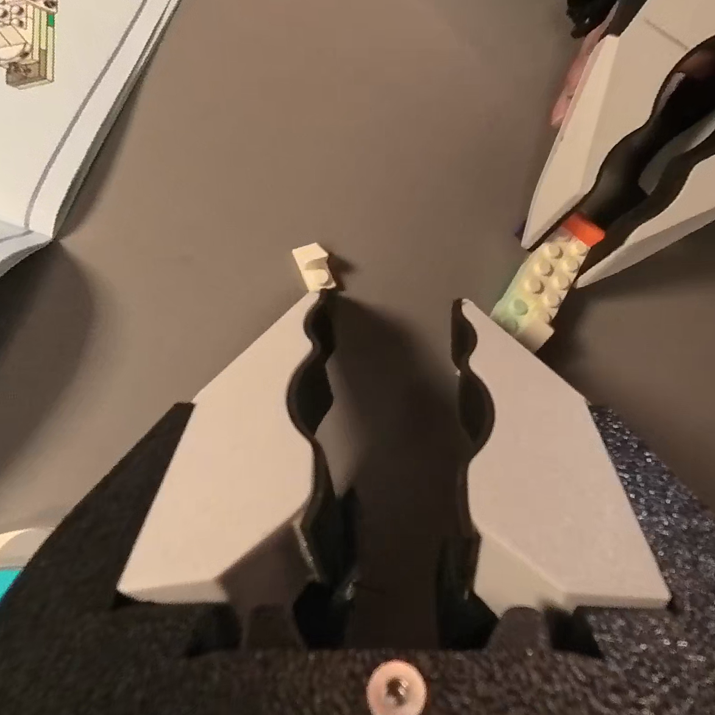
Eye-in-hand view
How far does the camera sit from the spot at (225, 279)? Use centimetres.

Close to 15.0 cm.

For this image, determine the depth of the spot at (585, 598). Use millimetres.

About 61 mm from the camera.

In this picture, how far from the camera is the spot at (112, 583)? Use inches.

The camera is 2.6 in from the spot at (112, 583).

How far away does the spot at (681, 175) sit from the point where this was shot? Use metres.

Estimated at 0.145 m.

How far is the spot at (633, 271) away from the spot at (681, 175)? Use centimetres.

The distance is about 4.7 cm.

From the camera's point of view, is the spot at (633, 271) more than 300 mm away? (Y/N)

N

